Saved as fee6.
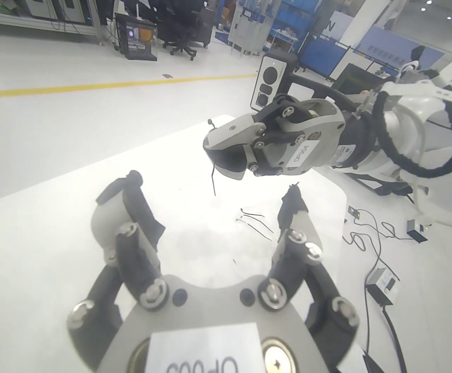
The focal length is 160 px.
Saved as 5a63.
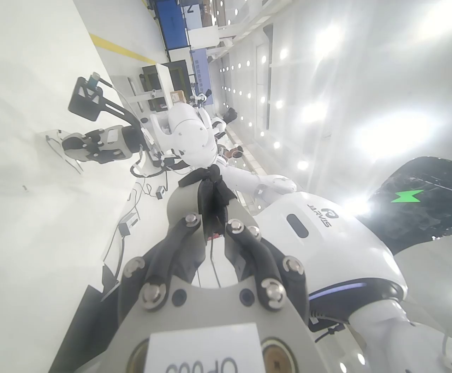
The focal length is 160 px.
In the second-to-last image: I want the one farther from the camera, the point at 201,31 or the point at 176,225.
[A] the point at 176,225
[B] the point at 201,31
B

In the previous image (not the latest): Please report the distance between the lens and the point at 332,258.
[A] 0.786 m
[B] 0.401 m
B

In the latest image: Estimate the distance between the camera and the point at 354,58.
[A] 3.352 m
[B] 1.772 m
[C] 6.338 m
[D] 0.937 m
A

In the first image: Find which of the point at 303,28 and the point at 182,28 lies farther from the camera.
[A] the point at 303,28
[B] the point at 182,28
A

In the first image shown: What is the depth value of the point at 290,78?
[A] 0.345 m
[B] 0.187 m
B

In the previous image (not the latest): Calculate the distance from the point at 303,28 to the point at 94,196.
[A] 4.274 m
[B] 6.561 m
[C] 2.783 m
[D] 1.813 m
B

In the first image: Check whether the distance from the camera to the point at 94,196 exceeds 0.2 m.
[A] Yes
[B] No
A

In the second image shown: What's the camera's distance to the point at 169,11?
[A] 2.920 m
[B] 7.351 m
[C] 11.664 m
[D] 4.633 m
D

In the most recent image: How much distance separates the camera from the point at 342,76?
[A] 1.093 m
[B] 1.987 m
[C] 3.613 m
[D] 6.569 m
C

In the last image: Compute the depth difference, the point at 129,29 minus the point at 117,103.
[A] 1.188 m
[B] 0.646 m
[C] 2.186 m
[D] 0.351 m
C

